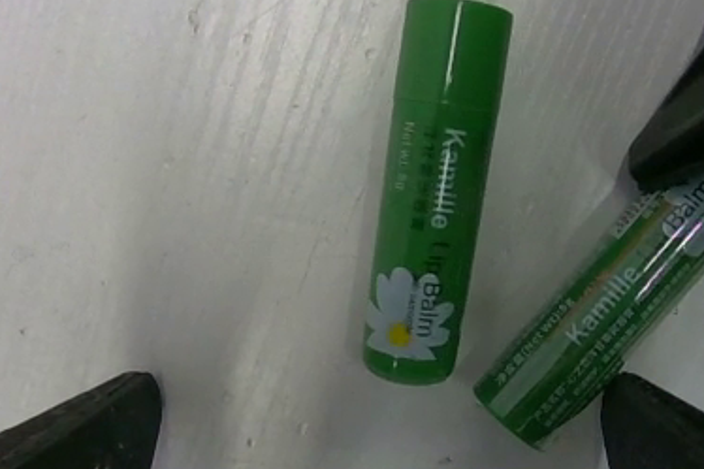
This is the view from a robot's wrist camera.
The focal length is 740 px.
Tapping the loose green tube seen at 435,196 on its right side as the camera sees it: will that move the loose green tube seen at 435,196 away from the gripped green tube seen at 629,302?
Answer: yes
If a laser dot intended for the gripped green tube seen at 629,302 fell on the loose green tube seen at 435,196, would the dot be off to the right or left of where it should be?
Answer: left
